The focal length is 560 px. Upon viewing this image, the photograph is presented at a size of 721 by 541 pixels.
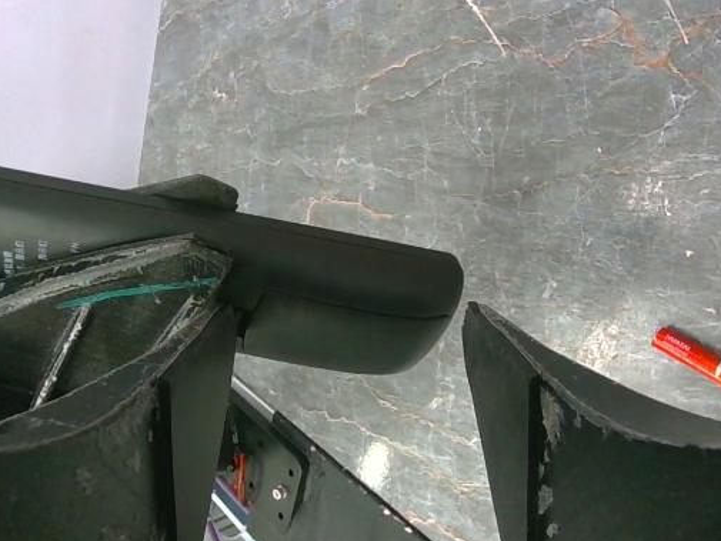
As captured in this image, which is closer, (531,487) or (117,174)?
(531,487)

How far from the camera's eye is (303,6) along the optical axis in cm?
40.4

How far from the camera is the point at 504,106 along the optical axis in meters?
0.30

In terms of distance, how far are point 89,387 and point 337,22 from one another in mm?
347

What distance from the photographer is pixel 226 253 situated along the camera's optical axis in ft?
0.46

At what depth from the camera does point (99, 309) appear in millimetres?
136

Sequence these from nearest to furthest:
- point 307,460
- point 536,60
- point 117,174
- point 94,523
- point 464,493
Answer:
1. point 94,523
2. point 536,60
3. point 464,493
4. point 307,460
5. point 117,174

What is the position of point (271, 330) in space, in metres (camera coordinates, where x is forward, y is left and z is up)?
(0.153, 0.024, -0.016)

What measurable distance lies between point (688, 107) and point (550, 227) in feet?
0.27

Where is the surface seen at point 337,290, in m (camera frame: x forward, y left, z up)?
(0.150, 0.006, -0.005)

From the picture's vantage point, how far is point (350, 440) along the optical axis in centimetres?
39.6

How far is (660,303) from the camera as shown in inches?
10.02

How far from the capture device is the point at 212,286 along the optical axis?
0.14 metres

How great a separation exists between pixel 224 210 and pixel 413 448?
0.26m

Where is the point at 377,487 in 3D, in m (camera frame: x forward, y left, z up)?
(0.381, -0.012, -0.146)

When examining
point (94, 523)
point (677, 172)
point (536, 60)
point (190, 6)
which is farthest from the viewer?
point (190, 6)

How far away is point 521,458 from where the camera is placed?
0.338 ft

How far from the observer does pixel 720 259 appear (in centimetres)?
23.7

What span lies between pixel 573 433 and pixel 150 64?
0.60 meters

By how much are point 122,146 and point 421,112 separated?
409 millimetres

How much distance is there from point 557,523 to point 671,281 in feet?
0.66

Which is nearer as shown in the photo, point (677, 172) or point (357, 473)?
point (677, 172)

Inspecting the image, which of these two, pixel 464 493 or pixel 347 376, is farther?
pixel 347 376
